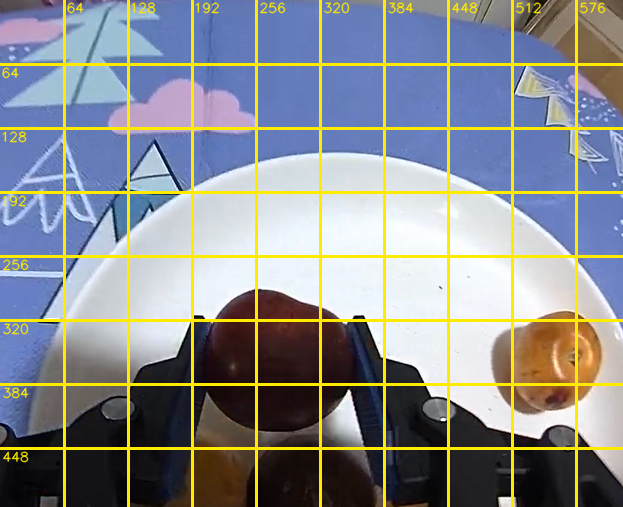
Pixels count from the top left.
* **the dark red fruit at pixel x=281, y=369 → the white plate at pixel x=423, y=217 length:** 13.3 centimetres
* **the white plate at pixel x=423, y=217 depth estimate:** 20.7 centimetres
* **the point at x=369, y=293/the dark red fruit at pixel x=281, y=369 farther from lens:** The point at x=369, y=293
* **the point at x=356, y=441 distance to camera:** 15.5 centimetres
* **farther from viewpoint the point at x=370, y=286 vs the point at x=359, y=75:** The point at x=359, y=75
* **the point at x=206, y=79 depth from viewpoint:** 25.5 centimetres
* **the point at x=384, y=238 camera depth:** 20.4 centimetres
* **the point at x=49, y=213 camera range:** 18.1 centimetres
